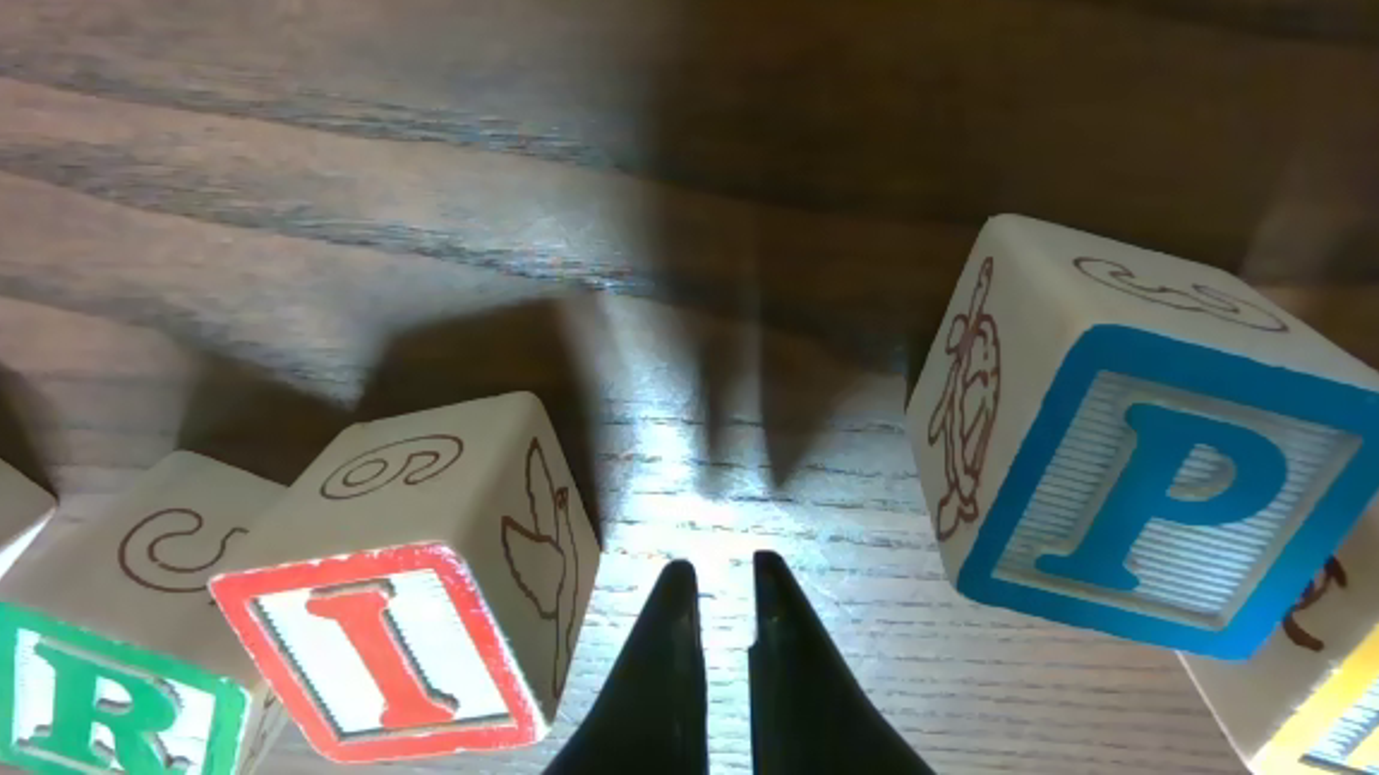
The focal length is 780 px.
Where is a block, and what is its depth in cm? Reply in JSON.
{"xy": [1159, 442], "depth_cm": 6.4}
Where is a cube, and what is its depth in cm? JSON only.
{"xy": [1351, 699], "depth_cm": 7.4}
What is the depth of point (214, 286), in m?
0.100
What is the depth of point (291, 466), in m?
0.111
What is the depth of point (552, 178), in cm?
9.0
